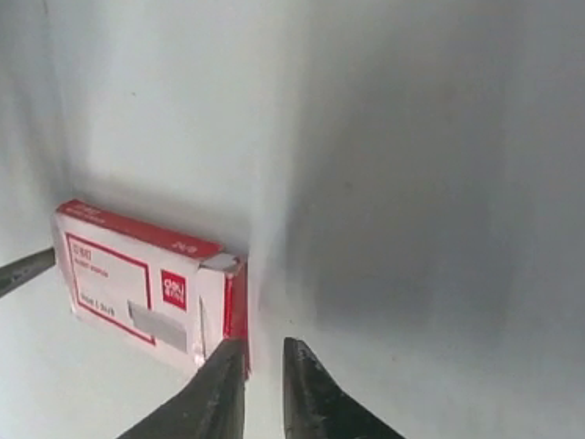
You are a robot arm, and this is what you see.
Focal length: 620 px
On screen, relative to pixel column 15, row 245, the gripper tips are lower.
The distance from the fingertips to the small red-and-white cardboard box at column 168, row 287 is 3.6 cm.
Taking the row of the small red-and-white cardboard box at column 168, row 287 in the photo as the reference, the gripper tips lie below it.
